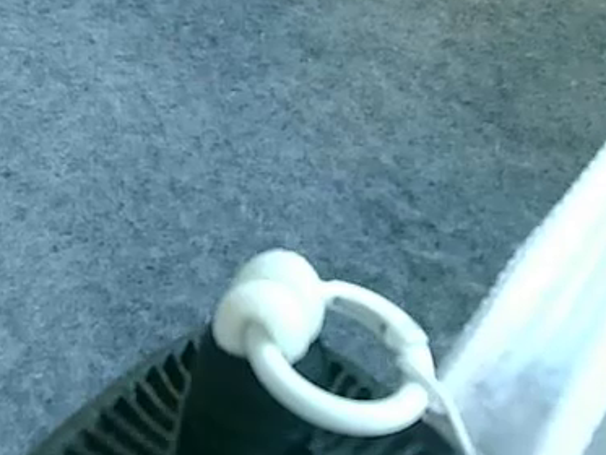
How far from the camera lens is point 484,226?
25.2 centimetres

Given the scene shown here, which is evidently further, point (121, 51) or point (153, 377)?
point (121, 51)

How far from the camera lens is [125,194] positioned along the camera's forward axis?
0.778 ft

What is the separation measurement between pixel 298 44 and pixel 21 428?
17.5cm

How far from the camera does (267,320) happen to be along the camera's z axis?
0.332ft

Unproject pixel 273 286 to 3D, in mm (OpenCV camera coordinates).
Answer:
(-4, 8, 103)

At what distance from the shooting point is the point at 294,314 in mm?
102

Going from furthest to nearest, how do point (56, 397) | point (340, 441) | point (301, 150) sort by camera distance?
point (301, 150)
point (56, 397)
point (340, 441)

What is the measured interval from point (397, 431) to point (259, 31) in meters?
0.222

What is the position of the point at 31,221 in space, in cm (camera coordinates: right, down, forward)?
(-8.4, -0.2, 22.6)

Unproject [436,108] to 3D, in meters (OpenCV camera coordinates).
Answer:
(0.052, -0.046, 0.283)

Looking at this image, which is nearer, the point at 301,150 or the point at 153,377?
the point at 153,377

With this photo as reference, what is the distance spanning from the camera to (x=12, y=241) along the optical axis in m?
0.221

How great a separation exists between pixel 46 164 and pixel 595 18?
0.813 feet

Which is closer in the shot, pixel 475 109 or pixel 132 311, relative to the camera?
pixel 132 311

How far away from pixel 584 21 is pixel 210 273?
215 mm

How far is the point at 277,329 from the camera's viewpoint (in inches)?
3.98

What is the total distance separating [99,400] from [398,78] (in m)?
0.213

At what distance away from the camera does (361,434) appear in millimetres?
98

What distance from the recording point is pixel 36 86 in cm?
25.8

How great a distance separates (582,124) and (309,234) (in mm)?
127

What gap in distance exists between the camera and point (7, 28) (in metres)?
0.272

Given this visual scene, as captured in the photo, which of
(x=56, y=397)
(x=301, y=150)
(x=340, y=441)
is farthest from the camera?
(x=301, y=150)
